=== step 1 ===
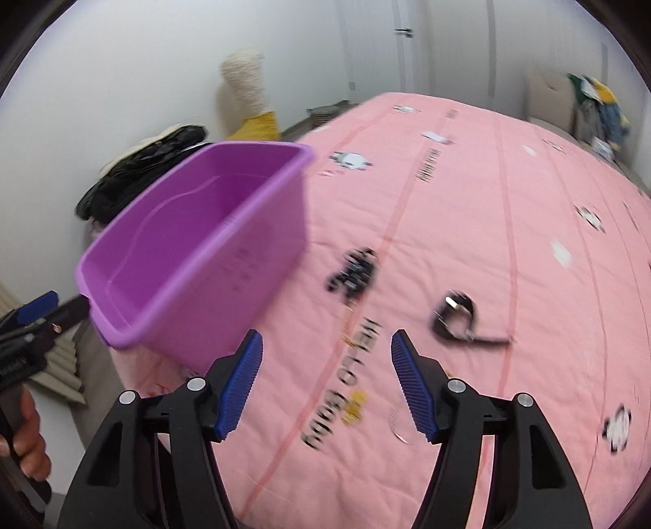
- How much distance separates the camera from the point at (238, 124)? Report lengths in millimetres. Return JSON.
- {"answer_mm": 1577}
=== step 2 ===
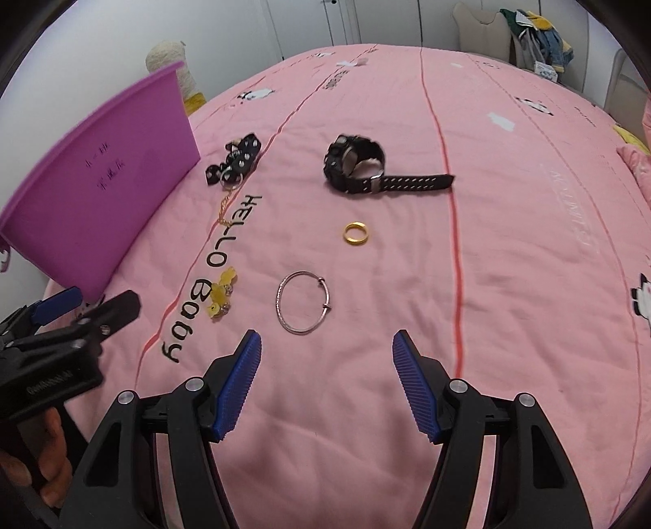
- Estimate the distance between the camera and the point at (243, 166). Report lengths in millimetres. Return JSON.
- {"answer_mm": 285}
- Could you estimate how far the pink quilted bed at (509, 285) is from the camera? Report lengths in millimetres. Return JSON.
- {"answer_mm": 161}
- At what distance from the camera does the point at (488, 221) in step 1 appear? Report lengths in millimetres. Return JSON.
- {"answer_mm": 438}
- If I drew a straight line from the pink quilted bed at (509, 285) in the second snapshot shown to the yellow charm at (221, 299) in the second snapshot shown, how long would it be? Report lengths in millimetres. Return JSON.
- {"answer_mm": 234}
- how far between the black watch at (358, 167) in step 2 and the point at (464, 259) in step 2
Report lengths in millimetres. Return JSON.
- {"answer_mm": 157}
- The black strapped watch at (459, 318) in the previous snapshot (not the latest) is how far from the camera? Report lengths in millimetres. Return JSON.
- {"answer_mm": 332}
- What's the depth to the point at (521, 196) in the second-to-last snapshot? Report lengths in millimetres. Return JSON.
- {"answer_mm": 475}
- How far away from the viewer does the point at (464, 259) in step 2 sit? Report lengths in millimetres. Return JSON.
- {"answer_mm": 181}
